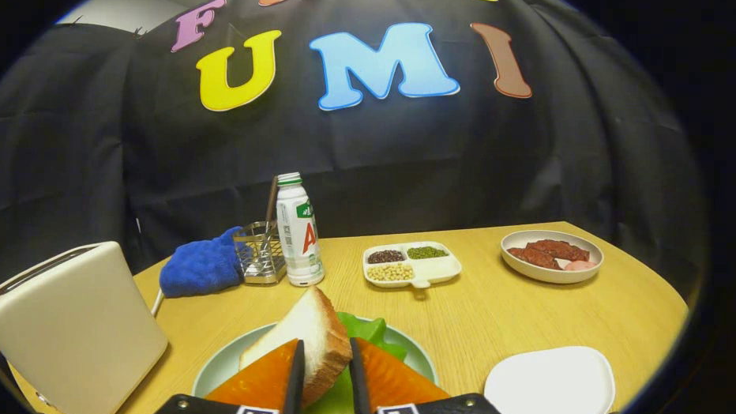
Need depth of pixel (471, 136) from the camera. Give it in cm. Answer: It's about 60 cm away.
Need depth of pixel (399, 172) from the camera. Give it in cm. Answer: It's about 64 cm away.
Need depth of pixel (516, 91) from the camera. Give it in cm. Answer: It's about 56 cm away.
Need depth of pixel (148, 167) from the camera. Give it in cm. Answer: It's about 73 cm away.
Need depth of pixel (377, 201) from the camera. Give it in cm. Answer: It's about 66 cm away.
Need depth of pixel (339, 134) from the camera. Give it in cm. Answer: It's about 64 cm away.
